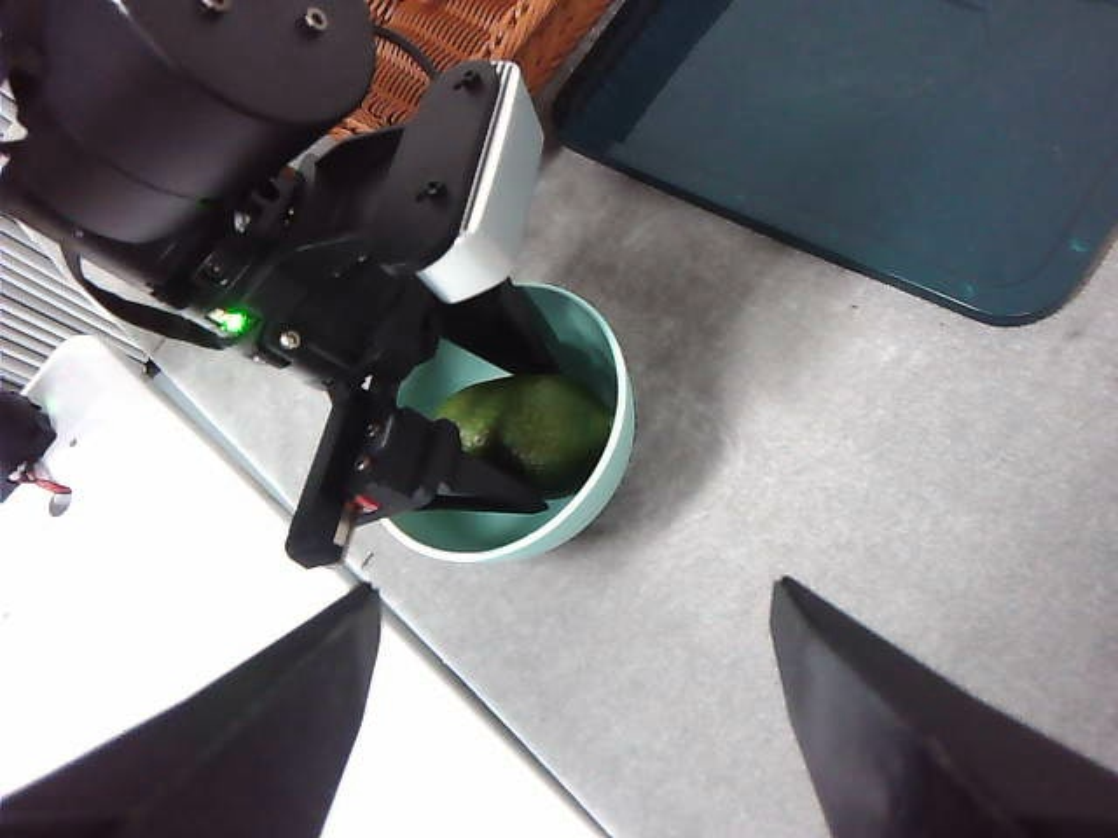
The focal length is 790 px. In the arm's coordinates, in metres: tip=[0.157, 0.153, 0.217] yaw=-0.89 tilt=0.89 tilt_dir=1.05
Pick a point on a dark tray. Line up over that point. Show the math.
Dark tray: at (874, 140)
Where the gripper would land: (792, 712)
Gap right in the image ~ 0.064 m
Gap up in the image ~ 0.235 m
Image right, in the arm's axes = (cos(yaw), sin(yaw)) = (cos(-0.89), sin(-0.89)) = (0.629, -0.777)
Image up, in the arm's axes = (-sin(yaw), cos(yaw)) = (0.777, 0.629)
Move = gap right * image right + gap up * image up = 0.064 * (0.629, -0.777) + 0.235 * (0.777, 0.629) = (0.223, 0.098) m
Goal = tip + move = (0.157, 0.153) + (0.223, 0.098) = (0.380, 0.251) m
Length of the move = sqrt(0.223**2 + 0.098**2) = 0.244 m
Already lined up (within 0.02 m)? 0.244 >= 0.02, so no
